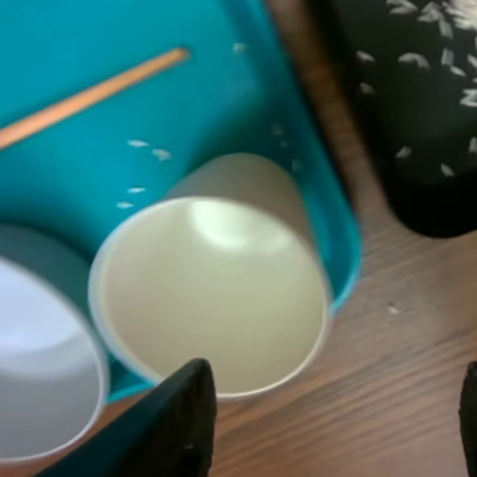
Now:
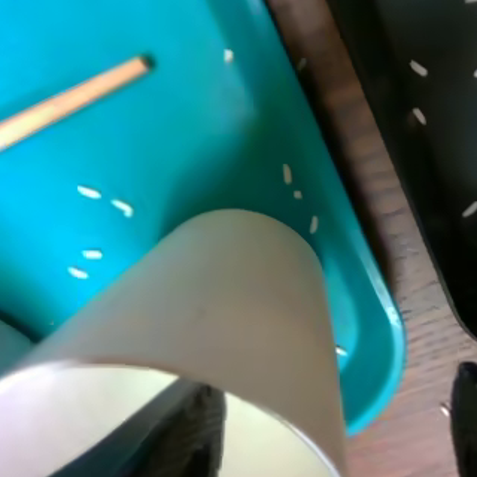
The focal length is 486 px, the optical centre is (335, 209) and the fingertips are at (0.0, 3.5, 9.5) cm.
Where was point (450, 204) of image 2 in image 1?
[390, 149]
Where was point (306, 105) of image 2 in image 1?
[291, 80]
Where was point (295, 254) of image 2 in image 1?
[285, 180]
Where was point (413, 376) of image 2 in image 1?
[369, 282]
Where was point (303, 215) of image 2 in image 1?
[287, 158]
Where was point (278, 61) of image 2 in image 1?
[273, 51]
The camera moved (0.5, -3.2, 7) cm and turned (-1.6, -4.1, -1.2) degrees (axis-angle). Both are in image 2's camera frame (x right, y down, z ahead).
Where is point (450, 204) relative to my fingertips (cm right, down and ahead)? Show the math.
In image 1: (390, 149)
Lens distortion: small
Without the rotation = (390, 149) rotated by (1.6, 4.1, 1.2) degrees = (427, 136)
Parallax in y = 136 − 204 = -68 px
Pixels from centre = 136 − 209 = -73 px
Depth = (focal length × move down − pixels from centre × move ahead) / parallax = (486 × (-3.2) − (-73) × 7) / (-68) = (-1555.2 − (-511)) / (-68) = -1044.2 / (-68) = 15.4 cm
Right of the camera = (x − centre x) × depth / focal length = (450 − 335) × 15.4 / 486 = 3.6 cm
Down from the camera = (y − centre y) × depth / focal length = (204 − 209) × 15.4 / 486 = -0.2 cm
Offset = (right, down, depth) − fingertips = (3.6, -0.2, 15.4) − (0.0, 3.5, 9.5) = (3.6, -3.7, 5.9) cm
Between the fingers? no
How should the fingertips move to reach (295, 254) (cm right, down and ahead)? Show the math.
In image 1: (285, 180)
Lens distortion: small
Without the rotation = (285, 180) rotated by (1.6, 4.1, 1.2) degrees = (321, 166)
Parallax in y = 166 − 254 = -88 px
Pixels from centre = 166 − 209 = -43 px
Depth = (focal length × move down − pixels from centre × move ahead) / parallax = (486 × (-3.2) − (-43) × 7) / (-88) = (-1555.2 − (-301)) / (-88) = -1254.2 / (-88) = 14.3 cm
Right of the camera = (x − centre x) × depth / focal length = (295 − 335) × 14.3 / 486 = -1.2 cm
Down from the camera = (y − centre y) × depth / focal length = (254 − 209) × 14.3 / 486 = 1.3 cm
Offset = (right, down, depth) − fingertips = (-1.2, 1.3, 14.3) − (0.0, 3.5, 9.5) = (-1.2, -2.2, 4.8) cm
Between the fingers? no
